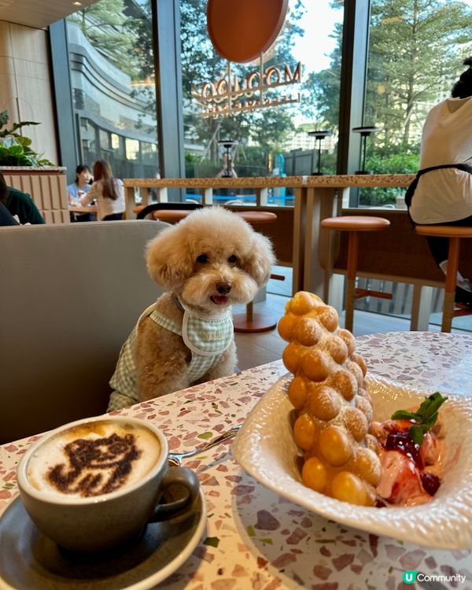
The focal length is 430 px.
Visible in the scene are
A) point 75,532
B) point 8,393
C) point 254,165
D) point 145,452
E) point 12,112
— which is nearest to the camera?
point 75,532

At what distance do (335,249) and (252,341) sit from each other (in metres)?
1.11

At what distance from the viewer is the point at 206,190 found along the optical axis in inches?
168

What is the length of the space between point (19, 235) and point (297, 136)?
3252mm

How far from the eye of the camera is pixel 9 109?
246 inches

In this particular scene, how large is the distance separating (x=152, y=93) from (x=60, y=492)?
5.61 metres

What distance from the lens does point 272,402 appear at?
47 centimetres

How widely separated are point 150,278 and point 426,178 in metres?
1.58

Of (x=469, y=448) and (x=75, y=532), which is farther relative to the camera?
(x=469, y=448)

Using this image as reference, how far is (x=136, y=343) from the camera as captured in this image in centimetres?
116

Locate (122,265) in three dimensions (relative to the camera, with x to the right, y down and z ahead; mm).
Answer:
(-325, -84, 1222)

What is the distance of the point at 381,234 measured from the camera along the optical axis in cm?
310

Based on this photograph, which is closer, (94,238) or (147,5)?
(94,238)

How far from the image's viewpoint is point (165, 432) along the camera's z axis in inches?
23.9

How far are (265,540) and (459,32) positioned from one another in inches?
136

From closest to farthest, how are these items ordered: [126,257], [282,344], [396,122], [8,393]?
[8,393], [126,257], [282,344], [396,122]

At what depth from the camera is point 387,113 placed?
330 centimetres

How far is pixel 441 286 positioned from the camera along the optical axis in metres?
2.76

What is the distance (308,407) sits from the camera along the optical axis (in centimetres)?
41

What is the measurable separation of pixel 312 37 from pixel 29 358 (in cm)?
356

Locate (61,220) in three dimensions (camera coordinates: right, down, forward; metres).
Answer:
(-1.45, -0.62, 3.57)

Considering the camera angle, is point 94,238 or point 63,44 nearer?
point 94,238

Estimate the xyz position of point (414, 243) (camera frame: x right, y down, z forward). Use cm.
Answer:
(124, -36, 296)
